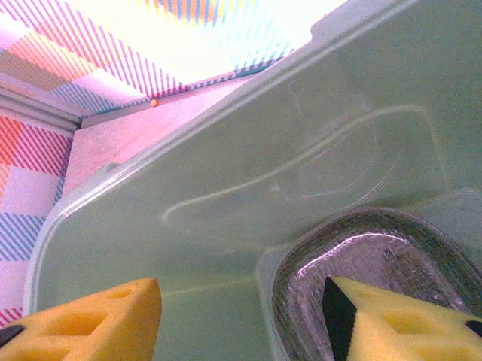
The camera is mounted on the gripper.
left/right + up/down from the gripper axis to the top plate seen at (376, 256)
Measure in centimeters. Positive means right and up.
(9.9, -6.9)
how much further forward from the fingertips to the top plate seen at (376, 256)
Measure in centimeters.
9.9
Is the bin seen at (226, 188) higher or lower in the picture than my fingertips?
higher
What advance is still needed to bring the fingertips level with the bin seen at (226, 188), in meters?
0.066
